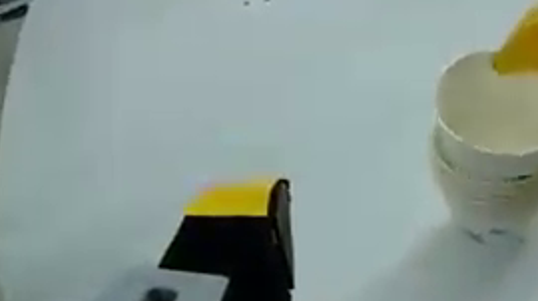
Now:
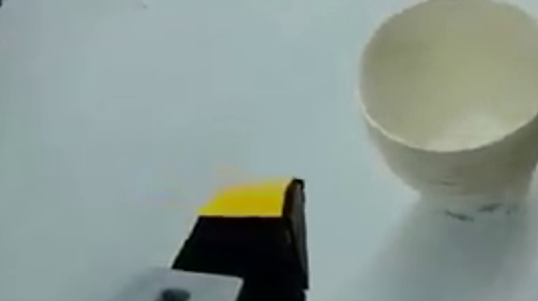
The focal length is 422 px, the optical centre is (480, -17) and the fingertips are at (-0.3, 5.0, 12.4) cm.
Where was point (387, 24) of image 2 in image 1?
[455, 65]
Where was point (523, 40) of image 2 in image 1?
out of view
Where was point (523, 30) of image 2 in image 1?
out of view
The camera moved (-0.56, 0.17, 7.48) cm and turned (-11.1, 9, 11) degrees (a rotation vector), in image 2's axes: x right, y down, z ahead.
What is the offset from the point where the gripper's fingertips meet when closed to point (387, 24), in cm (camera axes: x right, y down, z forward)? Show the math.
Match in image 1: (455, 65)
Lens distortion: too large to triangulate
Estimated depth ≈ 16.5 cm
Right of the camera = (x - centre x) · depth / focal length = (387 - 480) · 16.5 / 422 = -3.6 cm
Down from the camera = (y - centre y) · depth / focal length = (24 - (-17)) · 16.5 / 422 = 1.6 cm
Offset = (right, down, depth) - fingertips = (-3.6, 1.6, 16.5) - (-0.3, 5.0, 12.4) = (-3.3, -3.4, 4.1) cm
Would closing now pinch that exact spot? no
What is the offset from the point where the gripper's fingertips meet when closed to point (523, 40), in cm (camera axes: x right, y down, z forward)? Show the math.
Match in image 1: out of view, so can't triangulate
Estimated depth ≈ 16.4 cm
Right of the camera = (x - centre x) · depth / focal length = (523 - 480) · 16.4 / 422 = 1.7 cm
Down from the camera = (y - centre y) · depth / focal length = (40 - (-17)) · 16.4 / 422 = 2.2 cm
Offset = (right, down, depth) - fingertips = (1.7, 2.2, 16.4) - (-0.3, 5.0, 12.4) = (2.0, -2.8, 4.0) cm
Would closing now pinch that exact spot? no
